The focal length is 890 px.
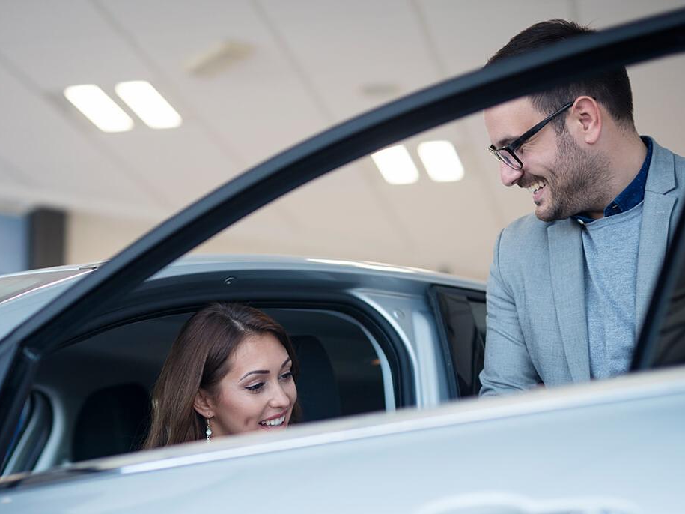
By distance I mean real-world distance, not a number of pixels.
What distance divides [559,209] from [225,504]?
0.91 metres

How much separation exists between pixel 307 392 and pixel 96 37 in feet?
10.5

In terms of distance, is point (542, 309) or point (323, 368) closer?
point (542, 309)

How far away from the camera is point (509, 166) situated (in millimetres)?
1542

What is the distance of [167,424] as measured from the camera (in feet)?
6.72

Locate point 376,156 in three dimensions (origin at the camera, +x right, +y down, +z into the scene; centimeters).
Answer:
(25, -77, 680)

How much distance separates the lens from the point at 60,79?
5.39m

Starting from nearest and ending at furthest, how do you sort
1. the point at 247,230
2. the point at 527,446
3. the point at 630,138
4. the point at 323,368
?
the point at 527,446, the point at 630,138, the point at 323,368, the point at 247,230

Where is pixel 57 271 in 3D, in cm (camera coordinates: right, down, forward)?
(-53, 3, 161)

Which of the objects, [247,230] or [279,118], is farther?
[247,230]

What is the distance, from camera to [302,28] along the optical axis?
15.2ft

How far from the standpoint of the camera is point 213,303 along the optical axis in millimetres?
1948

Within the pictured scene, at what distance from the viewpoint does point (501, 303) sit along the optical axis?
1.63 metres

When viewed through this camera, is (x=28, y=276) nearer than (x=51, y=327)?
No

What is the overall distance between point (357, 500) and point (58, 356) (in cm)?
163

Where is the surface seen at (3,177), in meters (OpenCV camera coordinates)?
(-2.98, -0.70, 7.58)

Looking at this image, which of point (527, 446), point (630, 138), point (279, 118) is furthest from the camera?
point (279, 118)

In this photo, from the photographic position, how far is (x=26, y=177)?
7611 mm

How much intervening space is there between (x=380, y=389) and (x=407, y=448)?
1.51m

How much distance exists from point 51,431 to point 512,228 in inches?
62.5

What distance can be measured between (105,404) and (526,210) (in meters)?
6.68

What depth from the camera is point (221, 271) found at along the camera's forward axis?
1739mm

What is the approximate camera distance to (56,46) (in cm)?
489
